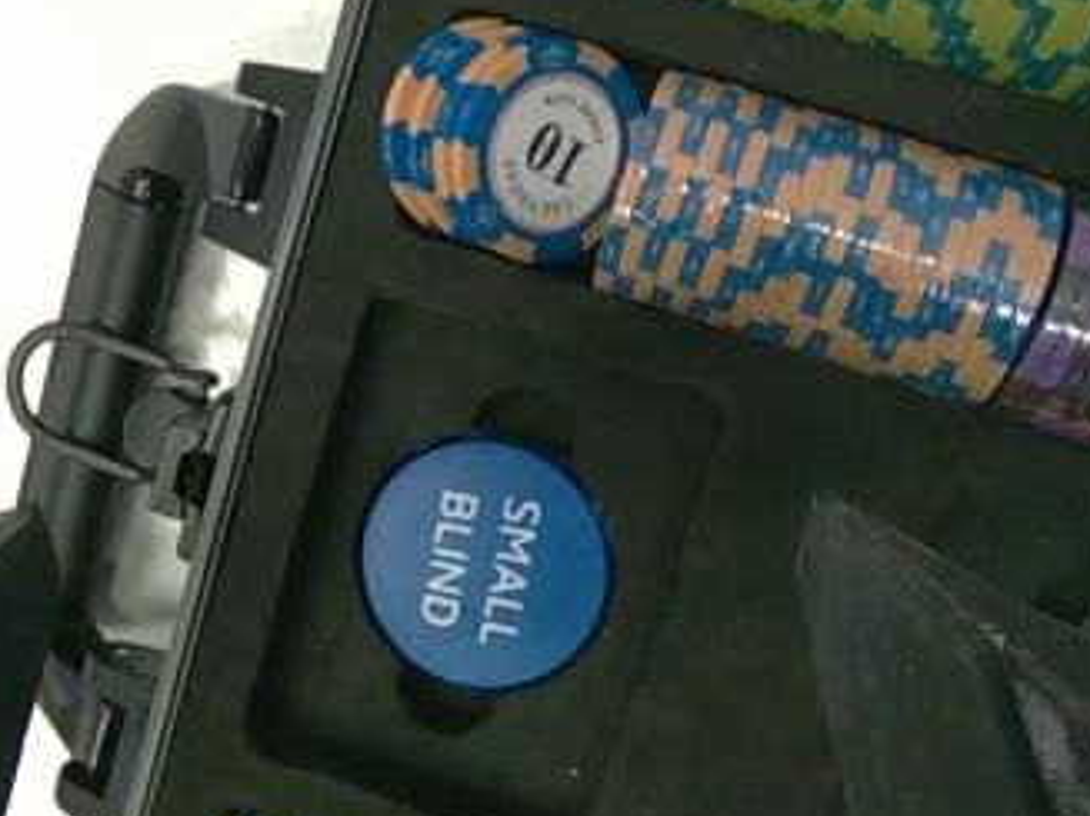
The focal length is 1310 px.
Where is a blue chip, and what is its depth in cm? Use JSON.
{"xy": [488, 574], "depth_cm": 25.4}
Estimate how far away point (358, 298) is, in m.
0.238
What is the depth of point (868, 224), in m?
0.204
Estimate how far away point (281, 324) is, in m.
0.240
